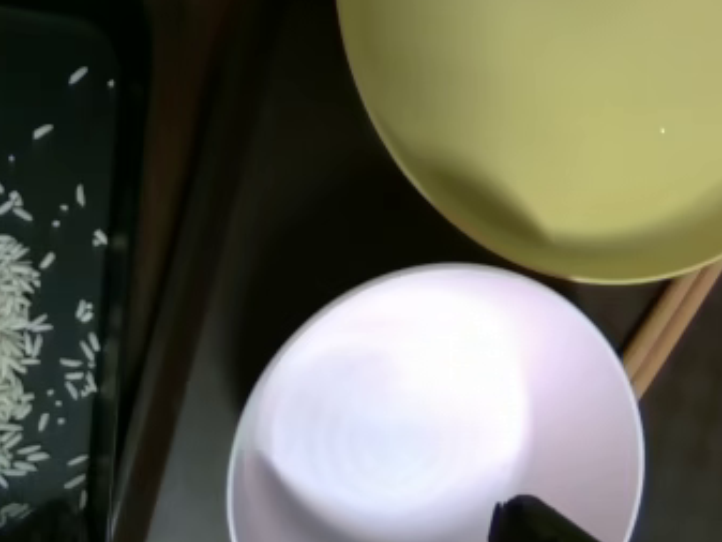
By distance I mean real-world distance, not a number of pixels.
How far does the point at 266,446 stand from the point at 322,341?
0.126 ft

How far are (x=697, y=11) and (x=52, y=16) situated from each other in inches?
8.44

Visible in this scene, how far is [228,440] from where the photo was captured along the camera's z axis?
221 mm

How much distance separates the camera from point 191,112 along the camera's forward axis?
211 millimetres

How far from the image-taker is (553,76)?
243mm

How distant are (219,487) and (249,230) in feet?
0.276

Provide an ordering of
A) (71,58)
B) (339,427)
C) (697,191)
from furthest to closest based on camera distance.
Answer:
(697,191) → (339,427) → (71,58)

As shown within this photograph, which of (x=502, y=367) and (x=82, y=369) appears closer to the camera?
(x=82, y=369)

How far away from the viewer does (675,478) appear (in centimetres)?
26.9

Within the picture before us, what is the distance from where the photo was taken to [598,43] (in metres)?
0.247

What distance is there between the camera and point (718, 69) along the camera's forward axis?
10.13 inches

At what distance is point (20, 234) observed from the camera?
0.199 metres

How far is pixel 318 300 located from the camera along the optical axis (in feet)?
0.743

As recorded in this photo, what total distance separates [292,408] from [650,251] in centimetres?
13.2

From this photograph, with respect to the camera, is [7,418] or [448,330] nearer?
[7,418]

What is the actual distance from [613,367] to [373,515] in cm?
9.2

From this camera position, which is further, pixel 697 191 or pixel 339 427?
pixel 697 191

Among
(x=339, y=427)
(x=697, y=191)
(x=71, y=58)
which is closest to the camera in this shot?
(x=71, y=58)

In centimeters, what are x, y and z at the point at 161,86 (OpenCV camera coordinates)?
(-6.1, -5.6, 20.8)

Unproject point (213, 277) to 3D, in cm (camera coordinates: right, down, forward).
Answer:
(-4.7, 0.2, 21.6)

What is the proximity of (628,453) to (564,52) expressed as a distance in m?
0.131

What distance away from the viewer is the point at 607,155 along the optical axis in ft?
0.820

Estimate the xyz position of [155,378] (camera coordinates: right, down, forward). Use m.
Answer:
(-0.065, 0.034, 0.213)
